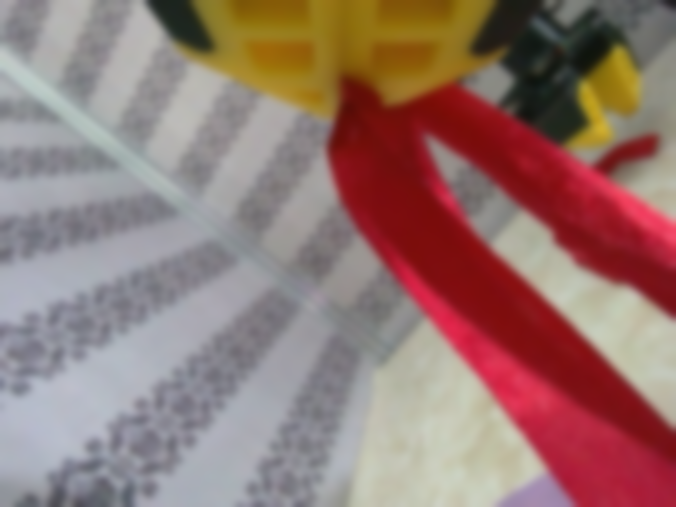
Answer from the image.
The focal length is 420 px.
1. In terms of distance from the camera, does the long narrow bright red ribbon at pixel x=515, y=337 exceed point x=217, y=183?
no
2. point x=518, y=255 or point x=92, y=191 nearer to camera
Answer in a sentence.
The closer one is point x=518, y=255.
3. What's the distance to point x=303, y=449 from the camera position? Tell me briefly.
Approximately 46.8 cm.
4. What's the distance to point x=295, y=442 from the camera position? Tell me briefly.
47.0 cm from the camera.
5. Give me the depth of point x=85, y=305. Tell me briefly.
Somewhere near 44.8 cm.
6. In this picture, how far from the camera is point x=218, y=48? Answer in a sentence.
It's 6.2 cm away.
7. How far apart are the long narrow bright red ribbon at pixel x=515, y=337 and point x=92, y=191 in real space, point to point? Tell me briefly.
Straight line: 70.5 cm.
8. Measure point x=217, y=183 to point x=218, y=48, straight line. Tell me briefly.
approx 71.8 cm
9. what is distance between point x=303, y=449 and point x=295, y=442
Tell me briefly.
Just about 1.3 cm.
